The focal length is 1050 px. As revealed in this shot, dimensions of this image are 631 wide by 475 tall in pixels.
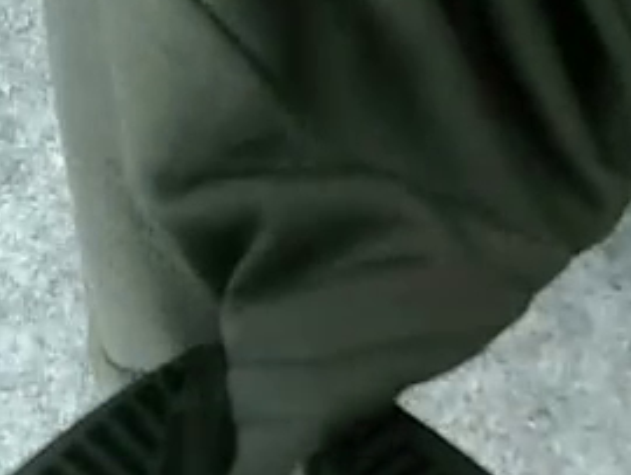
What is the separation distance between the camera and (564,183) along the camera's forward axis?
0.13m

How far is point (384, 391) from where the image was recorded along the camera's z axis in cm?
12.7

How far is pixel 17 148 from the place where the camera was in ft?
0.61

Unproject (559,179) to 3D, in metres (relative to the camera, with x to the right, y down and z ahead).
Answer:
(0.030, -0.007, 0.131)

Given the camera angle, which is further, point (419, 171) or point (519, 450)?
point (519, 450)

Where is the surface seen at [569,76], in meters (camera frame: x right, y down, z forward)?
(0.031, -0.020, 0.128)

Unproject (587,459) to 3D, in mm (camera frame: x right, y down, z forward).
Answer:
(42, 34, 163)

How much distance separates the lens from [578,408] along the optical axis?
0.533 ft

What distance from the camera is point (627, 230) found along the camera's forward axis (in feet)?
0.51

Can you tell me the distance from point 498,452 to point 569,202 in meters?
0.05

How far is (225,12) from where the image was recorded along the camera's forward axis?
0.426 ft

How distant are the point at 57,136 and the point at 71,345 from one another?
3.8 centimetres

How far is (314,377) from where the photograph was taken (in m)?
0.13

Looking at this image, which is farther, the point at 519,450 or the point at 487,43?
the point at 519,450

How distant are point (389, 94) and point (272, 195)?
0.02 m

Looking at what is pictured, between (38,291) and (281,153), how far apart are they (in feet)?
0.26

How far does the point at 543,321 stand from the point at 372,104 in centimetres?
5.1

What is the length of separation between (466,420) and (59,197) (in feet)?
0.26

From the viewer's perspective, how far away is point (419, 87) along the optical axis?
5.08 inches

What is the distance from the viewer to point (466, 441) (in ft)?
0.56
